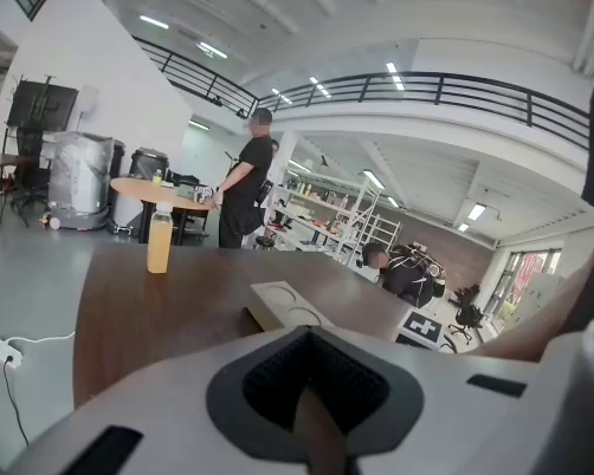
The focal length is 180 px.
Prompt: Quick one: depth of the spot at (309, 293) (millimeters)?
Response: about 630 mm

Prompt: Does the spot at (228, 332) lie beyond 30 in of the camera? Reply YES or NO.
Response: NO

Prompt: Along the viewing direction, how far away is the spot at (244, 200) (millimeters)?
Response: about 1575 mm

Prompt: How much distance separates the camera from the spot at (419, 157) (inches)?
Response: about 108.5 in

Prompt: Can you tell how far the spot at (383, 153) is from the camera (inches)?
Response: about 129.4 in

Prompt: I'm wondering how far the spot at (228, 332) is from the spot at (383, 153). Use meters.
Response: about 4.043 m

